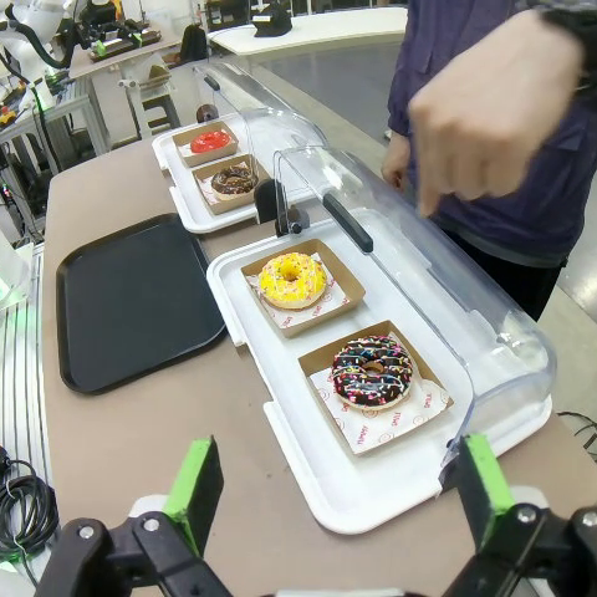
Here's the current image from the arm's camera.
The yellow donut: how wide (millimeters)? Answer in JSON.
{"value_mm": 95}
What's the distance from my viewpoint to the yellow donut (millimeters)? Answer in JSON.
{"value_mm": 646}
